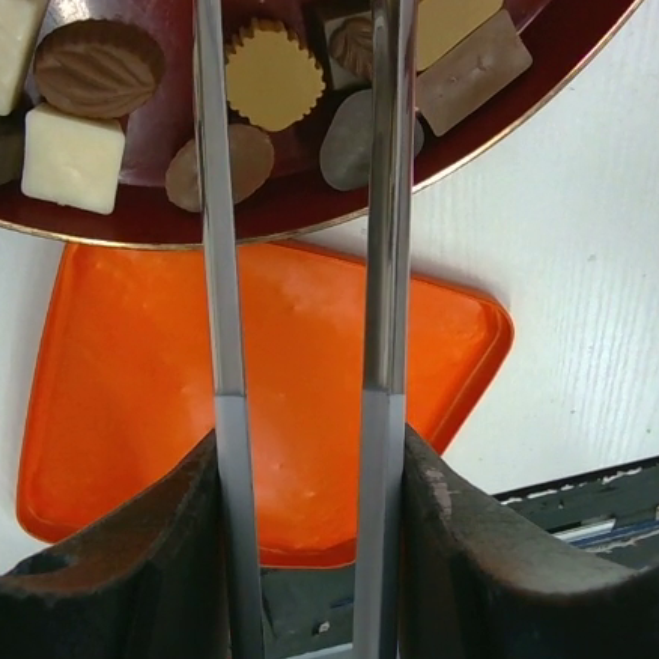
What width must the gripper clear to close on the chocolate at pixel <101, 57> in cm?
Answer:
3.5
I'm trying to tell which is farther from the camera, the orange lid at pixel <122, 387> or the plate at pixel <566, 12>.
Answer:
orange lid
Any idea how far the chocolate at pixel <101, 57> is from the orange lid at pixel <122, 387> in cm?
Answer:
13.5
